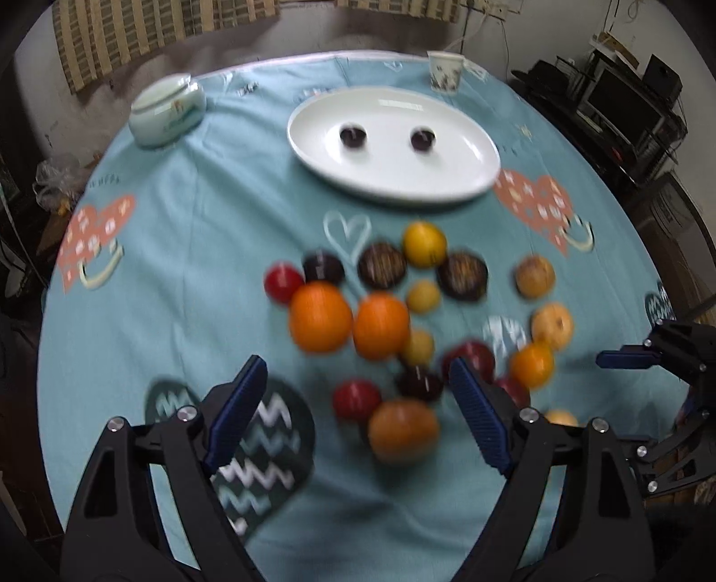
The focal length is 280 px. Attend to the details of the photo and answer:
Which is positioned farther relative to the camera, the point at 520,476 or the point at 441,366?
the point at 441,366

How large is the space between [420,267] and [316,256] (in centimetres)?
8.3

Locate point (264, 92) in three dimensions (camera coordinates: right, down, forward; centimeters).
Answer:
(-15.9, -33.8, 36.3)

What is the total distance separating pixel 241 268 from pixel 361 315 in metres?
0.115

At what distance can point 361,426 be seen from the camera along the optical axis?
6.81 inches

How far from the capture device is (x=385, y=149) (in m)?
0.297

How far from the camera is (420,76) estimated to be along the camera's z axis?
1.405ft

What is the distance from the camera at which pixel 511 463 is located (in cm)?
5.7

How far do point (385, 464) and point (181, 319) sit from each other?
0.191 metres

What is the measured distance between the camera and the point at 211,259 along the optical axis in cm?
22.1

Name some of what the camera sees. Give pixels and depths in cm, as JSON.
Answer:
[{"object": "white oval plate", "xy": [447, 178], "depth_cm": 28.1}, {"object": "cloth-covered desk", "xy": [177, 250], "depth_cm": 22.0}]

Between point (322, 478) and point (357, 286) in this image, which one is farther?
point (357, 286)

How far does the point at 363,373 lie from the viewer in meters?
0.191

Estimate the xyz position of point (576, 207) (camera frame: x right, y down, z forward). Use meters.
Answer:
(0.320, -0.120, 0.296)

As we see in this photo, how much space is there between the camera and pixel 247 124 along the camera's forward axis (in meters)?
0.316

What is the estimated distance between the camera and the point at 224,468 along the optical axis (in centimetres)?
14.7

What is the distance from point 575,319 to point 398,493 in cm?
23.7

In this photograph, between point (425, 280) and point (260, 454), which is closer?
point (260, 454)
